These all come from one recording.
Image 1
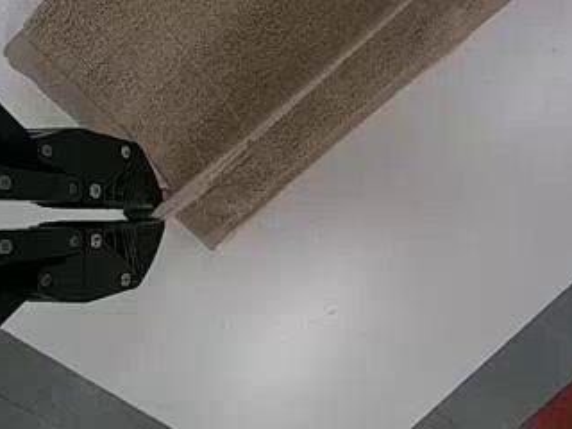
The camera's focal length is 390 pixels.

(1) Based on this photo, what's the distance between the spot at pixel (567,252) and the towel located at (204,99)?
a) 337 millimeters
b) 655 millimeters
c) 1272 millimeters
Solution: a)
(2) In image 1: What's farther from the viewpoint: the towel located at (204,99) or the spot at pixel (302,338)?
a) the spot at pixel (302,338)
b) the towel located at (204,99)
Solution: a)
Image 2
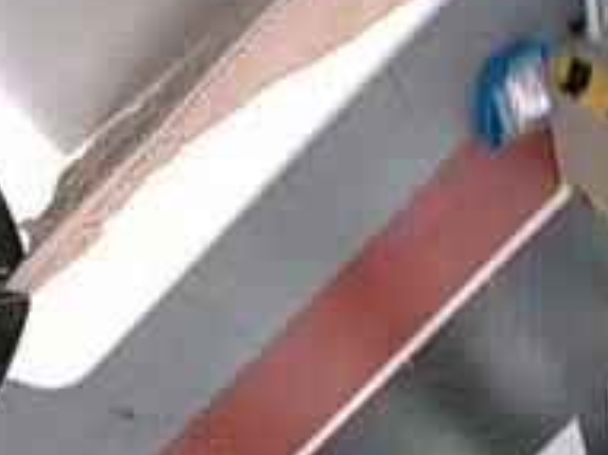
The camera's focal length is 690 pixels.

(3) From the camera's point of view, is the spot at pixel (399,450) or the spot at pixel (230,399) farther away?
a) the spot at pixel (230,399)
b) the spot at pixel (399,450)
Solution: b)
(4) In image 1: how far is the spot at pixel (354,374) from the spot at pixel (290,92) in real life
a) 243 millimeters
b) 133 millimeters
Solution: a)
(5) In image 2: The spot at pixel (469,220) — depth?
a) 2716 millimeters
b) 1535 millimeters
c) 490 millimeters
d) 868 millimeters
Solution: a)
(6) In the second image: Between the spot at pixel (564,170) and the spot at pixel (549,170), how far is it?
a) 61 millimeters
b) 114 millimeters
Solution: a)
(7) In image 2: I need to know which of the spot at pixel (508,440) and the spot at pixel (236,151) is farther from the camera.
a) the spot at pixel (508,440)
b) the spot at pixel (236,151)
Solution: a)
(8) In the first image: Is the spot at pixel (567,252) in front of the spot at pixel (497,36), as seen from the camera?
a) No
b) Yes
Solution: a)
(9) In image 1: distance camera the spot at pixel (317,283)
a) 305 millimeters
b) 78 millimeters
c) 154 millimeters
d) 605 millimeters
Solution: a)
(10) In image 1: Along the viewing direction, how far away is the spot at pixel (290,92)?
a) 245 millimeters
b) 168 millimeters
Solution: a)
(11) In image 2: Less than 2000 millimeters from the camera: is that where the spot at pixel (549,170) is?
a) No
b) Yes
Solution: a)
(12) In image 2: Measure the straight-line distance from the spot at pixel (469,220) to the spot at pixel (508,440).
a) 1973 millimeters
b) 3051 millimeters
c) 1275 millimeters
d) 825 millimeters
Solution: b)
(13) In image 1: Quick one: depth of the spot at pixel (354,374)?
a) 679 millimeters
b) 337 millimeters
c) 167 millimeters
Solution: b)
